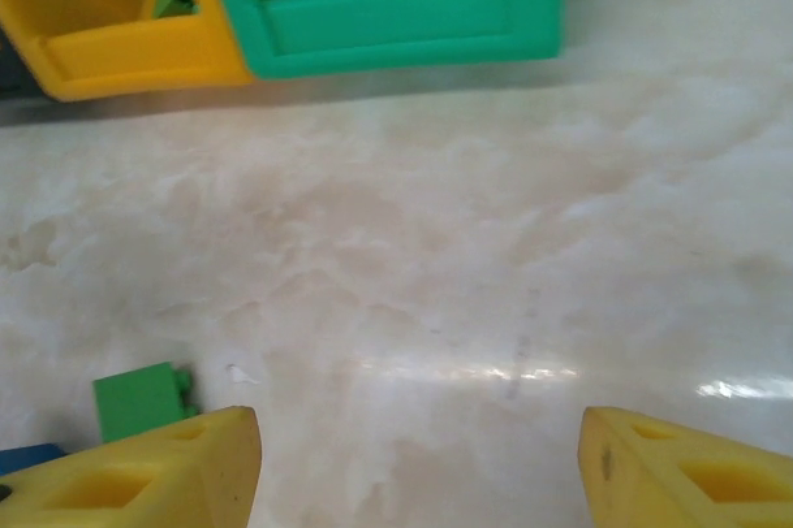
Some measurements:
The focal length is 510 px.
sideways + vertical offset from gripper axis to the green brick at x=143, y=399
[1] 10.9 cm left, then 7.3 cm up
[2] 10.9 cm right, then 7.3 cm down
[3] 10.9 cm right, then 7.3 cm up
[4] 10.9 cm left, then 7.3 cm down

4

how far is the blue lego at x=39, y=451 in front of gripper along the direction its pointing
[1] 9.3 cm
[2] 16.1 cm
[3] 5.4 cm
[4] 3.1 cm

1

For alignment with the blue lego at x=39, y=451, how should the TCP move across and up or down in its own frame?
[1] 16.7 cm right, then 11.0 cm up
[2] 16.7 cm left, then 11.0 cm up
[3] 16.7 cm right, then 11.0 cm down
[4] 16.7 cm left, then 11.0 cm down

4

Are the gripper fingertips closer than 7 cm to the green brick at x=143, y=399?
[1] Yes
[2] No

2

